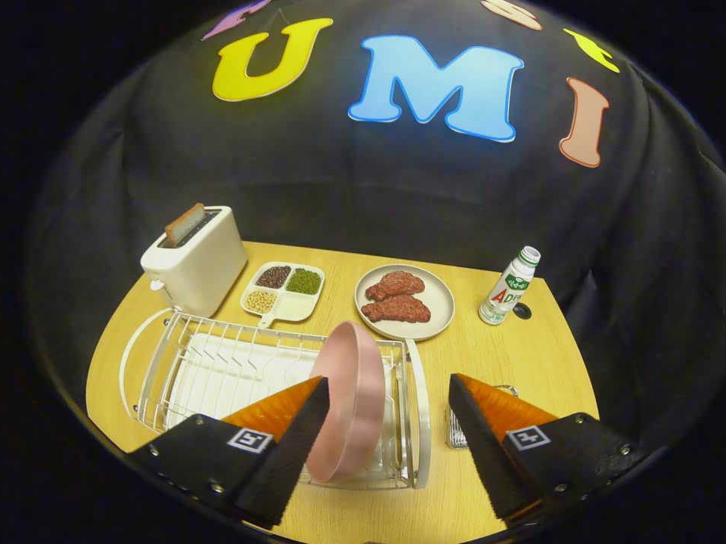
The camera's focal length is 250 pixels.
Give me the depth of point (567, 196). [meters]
0.438 meters
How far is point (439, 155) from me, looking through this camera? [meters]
0.456 meters
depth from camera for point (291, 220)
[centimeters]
63.6 centimeters
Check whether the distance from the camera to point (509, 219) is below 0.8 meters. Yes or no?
yes
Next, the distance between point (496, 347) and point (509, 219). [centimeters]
35.3 centimeters
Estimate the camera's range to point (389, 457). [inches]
9.6 inches
